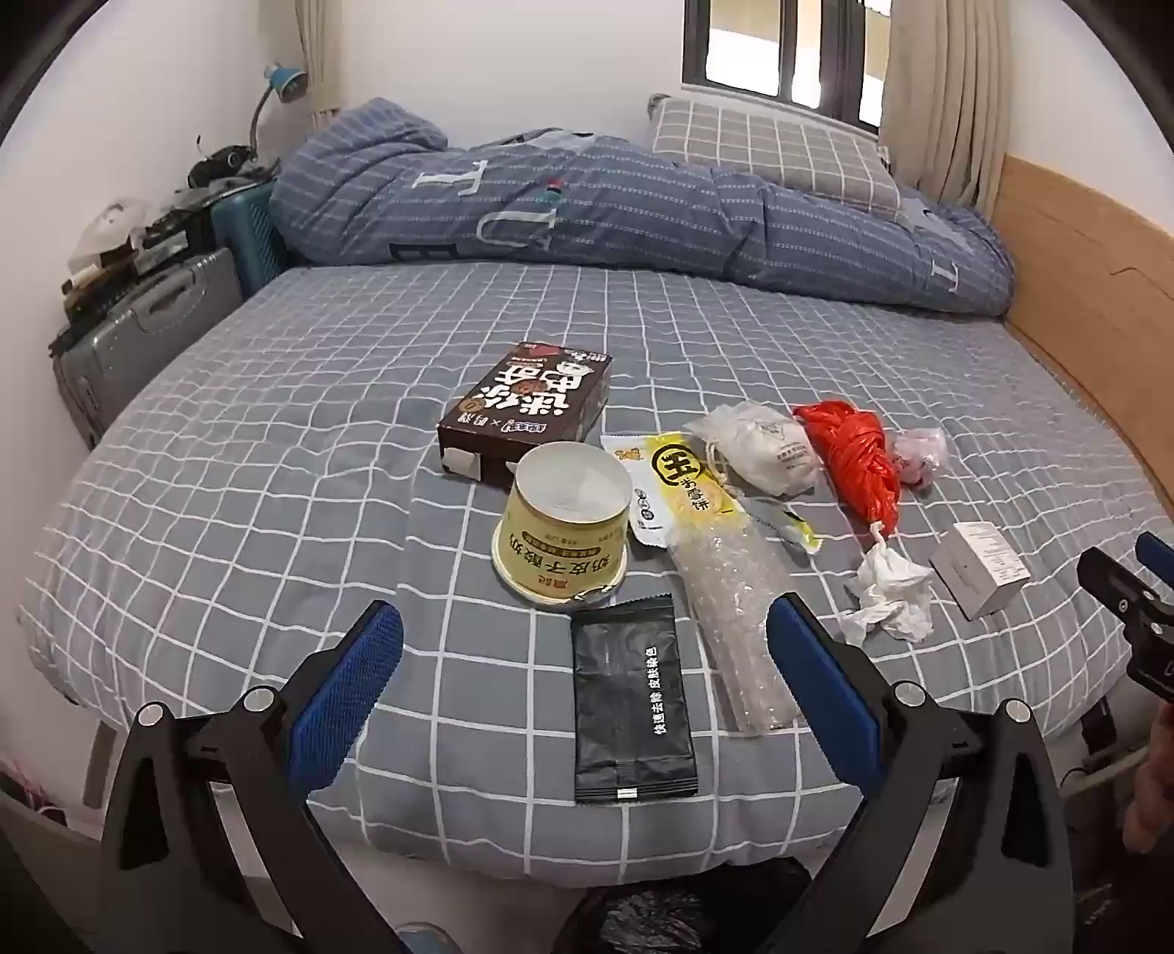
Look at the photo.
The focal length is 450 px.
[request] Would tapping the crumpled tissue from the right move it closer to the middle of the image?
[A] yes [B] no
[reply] [A] yes
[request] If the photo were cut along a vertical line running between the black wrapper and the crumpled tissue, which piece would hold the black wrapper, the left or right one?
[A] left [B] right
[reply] [A] left
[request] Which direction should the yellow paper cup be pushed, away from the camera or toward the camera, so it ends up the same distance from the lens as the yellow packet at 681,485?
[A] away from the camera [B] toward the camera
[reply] [A] away from the camera
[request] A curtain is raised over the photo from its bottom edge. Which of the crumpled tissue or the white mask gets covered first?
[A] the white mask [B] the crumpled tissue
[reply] [B] the crumpled tissue
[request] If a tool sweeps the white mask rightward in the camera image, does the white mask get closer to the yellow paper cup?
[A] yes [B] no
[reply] [B] no
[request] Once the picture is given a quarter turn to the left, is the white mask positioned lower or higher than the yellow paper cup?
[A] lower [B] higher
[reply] [B] higher
